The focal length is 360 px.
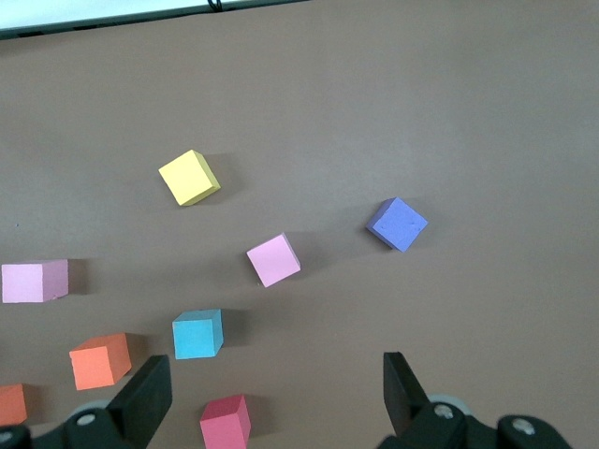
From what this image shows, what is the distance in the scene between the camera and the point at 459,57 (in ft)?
1.910

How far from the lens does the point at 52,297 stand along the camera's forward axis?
56.8cm

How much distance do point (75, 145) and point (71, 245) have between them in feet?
0.548

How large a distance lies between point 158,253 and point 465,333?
0.527 meters

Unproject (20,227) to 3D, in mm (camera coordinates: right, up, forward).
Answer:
(-473, -3, 602)

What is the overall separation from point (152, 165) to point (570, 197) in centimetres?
68.9

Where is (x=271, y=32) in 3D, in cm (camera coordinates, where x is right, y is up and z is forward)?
(-4.8, 31.5, 58.5)

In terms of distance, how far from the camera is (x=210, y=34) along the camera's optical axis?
1.924 ft

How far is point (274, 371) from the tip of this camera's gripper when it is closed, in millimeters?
479

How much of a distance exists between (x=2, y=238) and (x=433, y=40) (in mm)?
787

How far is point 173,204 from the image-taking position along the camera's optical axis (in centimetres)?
59.8

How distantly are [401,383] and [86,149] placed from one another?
2.100 ft

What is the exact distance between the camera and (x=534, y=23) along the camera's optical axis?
0.578 metres

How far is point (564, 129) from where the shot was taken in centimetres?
58.3

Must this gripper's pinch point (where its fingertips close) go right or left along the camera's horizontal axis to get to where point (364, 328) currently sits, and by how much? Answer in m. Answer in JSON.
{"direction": "right", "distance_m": 0.115}

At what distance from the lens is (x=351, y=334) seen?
0.600 meters

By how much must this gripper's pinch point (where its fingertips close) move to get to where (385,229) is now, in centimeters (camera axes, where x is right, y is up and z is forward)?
(13.3, 5.4, 36.8)

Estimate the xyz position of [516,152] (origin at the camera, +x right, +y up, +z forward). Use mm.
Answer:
(350, 121, 586)

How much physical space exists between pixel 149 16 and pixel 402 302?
0.628 m

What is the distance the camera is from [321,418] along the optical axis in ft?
1.989

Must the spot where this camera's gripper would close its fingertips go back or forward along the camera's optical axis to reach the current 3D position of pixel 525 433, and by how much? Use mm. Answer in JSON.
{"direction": "back", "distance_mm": 72}

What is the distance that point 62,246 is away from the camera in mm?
602
